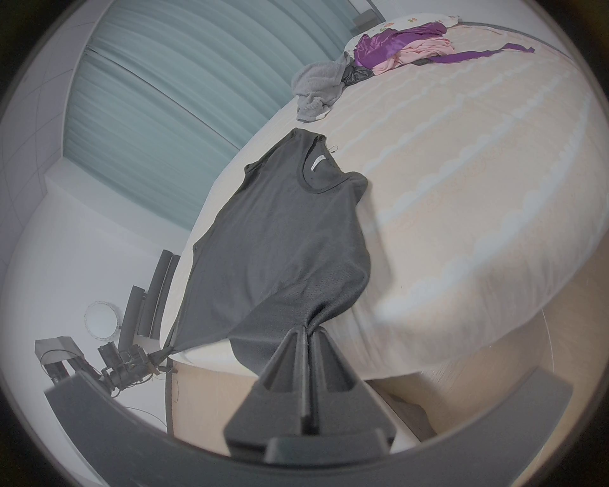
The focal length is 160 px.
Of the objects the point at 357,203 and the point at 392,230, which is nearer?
the point at 392,230

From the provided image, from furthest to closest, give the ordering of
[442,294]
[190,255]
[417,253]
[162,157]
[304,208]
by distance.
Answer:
[162,157], [190,255], [304,208], [417,253], [442,294]

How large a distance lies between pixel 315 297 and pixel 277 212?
0.168m

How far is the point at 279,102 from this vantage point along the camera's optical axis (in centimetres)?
118.5

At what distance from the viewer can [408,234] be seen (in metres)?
0.122

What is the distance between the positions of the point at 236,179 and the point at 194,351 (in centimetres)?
64.9

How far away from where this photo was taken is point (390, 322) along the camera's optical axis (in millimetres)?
106

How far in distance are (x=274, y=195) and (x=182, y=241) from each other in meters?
2.591

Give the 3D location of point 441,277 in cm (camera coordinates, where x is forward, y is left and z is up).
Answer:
(9.4, -9.6, -2.4)

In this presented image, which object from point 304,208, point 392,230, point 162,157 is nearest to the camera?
point 392,230

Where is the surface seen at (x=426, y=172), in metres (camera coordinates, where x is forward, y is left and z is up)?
(0.129, -0.119, 0.068)

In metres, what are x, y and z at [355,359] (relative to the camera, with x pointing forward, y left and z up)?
(0.113, -0.042, -0.094)

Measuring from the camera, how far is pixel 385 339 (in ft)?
0.343

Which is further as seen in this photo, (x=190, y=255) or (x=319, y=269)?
(x=190, y=255)

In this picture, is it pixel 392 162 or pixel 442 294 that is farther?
pixel 392 162

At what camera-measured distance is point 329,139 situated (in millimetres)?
277

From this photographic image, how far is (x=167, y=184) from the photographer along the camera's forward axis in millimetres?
1642

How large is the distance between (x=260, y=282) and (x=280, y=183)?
0.198 m

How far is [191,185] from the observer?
1.746 metres

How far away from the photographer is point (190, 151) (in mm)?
1395

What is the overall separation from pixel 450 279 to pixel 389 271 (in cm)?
4.7

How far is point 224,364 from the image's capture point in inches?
8.85

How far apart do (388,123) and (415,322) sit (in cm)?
25.4
